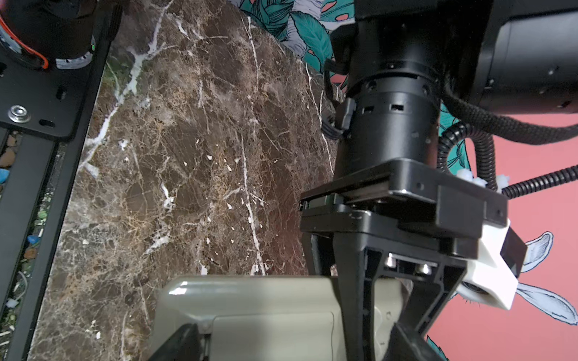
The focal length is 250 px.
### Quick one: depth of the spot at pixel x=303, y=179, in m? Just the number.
0.466

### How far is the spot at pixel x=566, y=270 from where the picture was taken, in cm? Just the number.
47.1

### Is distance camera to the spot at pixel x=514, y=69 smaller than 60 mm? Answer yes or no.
No.

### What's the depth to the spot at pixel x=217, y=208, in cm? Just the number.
32.8

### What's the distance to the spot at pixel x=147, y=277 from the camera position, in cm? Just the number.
25.0

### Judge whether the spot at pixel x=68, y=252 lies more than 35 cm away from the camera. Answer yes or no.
No.

